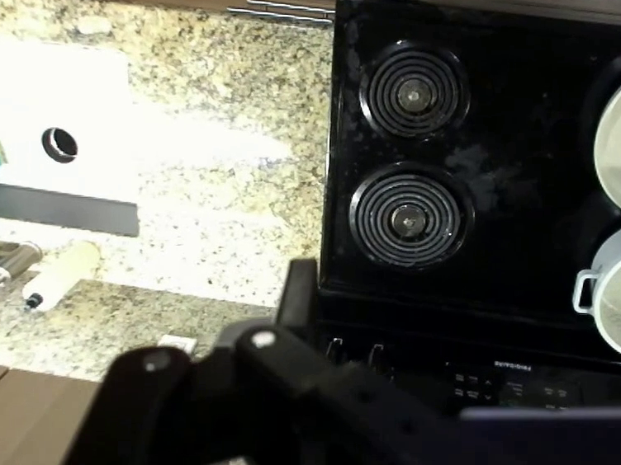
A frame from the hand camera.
How far into the scene is the black stove at (502,132), counting from the camera?
A. 102.2 cm
B. 54.4 cm
A.
Let me check the distance from the white pot at (616,280) to the black stove at (502,132).
A. 16.2 cm
B. 32.3 cm
C. 64.4 cm
B.
Give me the depth of point (376,187).
A. 111.3 cm
B. 206.2 cm
A.
Tell me the distance between the camera and the white pot at (616,280).
A. 182.4 cm
B. 99.6 cm
B.
